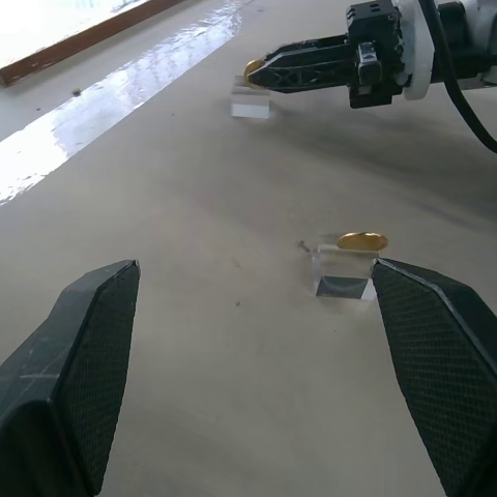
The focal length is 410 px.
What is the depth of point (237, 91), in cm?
31.5
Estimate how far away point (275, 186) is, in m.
0.249
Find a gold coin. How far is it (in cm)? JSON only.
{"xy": [374, 242], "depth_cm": 19.2}
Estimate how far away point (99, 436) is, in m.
0.070
